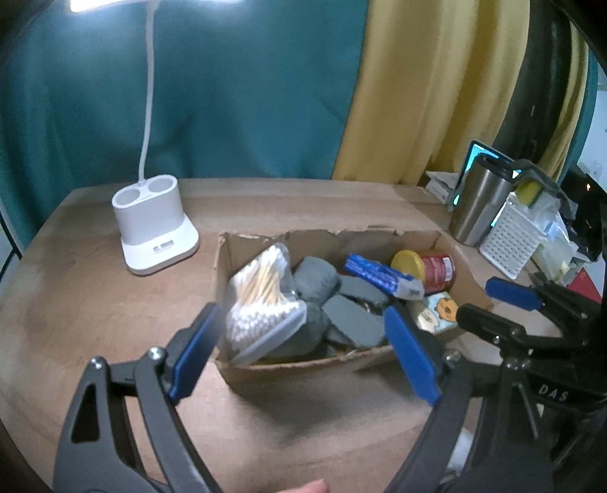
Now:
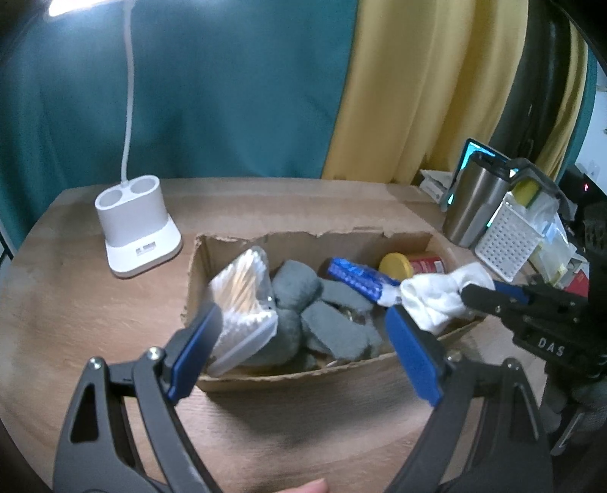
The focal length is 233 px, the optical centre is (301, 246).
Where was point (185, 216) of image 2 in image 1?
[202, 215]
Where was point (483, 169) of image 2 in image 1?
[487, 170]
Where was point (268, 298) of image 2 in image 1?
[292, 291]
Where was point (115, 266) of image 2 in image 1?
[132, 264]
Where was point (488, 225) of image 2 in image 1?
[493, 224]
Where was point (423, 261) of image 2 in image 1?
[432, 257]
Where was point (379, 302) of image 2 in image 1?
[395, 294]
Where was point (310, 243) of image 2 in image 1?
[329, 240]
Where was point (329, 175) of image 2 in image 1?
[339, 175]
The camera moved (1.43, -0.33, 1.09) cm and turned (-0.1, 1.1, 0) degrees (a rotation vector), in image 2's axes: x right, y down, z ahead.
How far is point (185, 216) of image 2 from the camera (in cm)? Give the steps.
In image 1: (202, 215)
Lens distortion: too large to triangulate
Depth by eye ≈ 31.3 cm
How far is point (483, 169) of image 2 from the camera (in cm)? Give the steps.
In image 1: (487, 170)
Lens distortion: too large to triangulate
Depth by eye ≈ 25.9 cm
